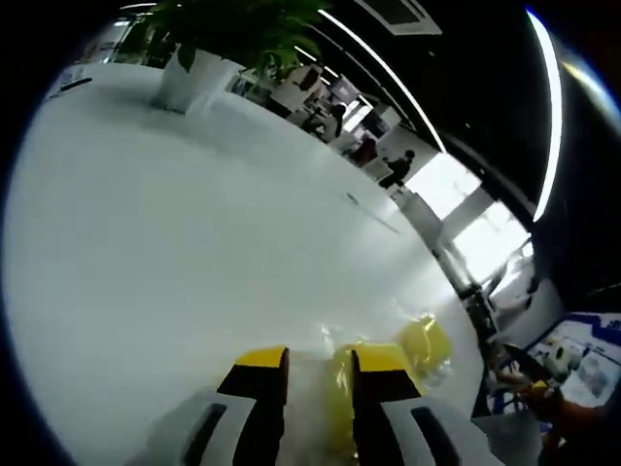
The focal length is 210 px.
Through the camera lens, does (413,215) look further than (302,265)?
Yes

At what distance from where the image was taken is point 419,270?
0.52m

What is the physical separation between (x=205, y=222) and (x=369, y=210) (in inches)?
19.34

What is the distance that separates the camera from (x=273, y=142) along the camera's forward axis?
463 mm

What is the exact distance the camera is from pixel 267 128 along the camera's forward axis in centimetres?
53.0

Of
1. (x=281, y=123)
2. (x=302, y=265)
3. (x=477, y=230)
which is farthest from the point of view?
(x=477, y=230)

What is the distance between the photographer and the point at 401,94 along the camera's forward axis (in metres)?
3.94

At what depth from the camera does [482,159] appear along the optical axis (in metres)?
2.98

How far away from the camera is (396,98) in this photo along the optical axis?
431.5 centimetres

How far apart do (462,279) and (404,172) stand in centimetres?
210.8

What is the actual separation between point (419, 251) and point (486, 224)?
14.546 feet

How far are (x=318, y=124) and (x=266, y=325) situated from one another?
2.99 meters

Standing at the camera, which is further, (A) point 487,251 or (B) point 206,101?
(A) point 487,251

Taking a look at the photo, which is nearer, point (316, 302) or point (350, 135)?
point (316, 302)

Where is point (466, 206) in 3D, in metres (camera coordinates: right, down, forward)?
(3.687, -0.732, 3.837)

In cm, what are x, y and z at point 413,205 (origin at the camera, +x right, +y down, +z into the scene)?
(81.1, -23.1, 148.2)

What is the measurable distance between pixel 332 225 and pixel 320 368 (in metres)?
0.23

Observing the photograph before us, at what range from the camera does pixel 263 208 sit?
244 millimetres

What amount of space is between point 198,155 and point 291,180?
0.559 ft

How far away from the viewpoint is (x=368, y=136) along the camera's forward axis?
3.33 m

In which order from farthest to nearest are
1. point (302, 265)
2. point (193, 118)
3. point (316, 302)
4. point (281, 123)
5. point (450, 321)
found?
point (281, 123), point (450, 321), point (193, 118), point (302, 265), point (316, 302)

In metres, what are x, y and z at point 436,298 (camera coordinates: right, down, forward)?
(0.354, 0.175, 0.476)

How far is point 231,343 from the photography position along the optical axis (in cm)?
11.2
